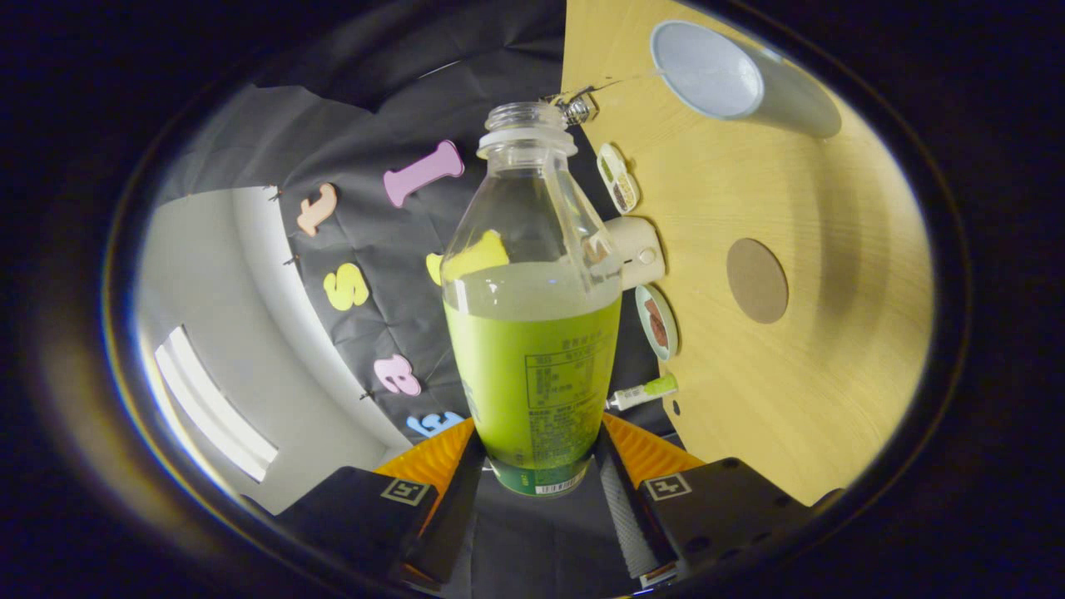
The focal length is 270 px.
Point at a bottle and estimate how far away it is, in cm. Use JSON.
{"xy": [530, 267], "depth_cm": 7.3}
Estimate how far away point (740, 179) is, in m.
0.187
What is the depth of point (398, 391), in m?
1.057
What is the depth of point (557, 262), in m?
0.074
